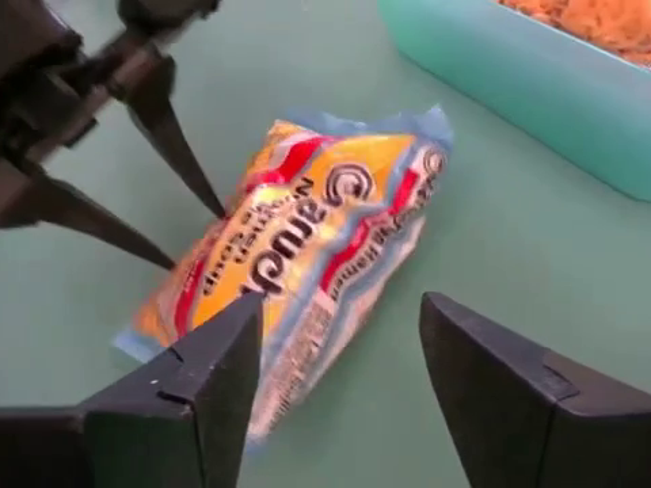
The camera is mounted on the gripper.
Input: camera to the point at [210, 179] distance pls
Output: 27.0cm or so.
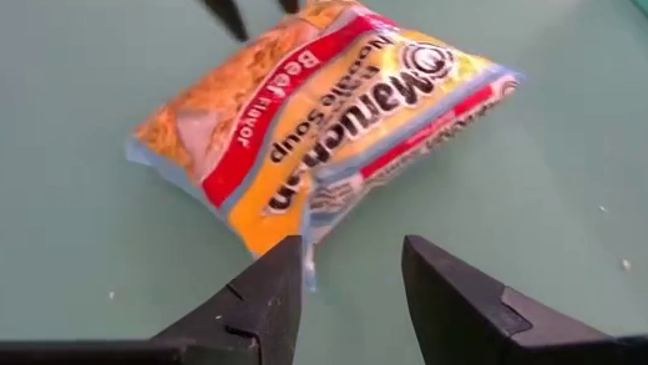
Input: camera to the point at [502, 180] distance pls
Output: 19.0cm or so.
